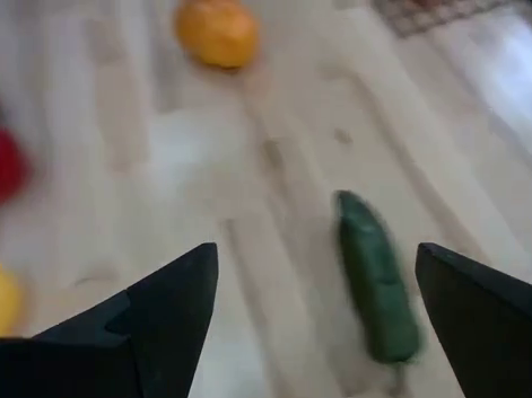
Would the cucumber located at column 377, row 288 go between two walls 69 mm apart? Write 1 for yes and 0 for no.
1
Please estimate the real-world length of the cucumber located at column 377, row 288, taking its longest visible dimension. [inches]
The longest measurement of the cucumber located at column 377, row 288 is around 4.8 in.
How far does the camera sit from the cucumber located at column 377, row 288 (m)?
The cucumber located at column 377, row 288 has a depth from the camera of 0.242 m.
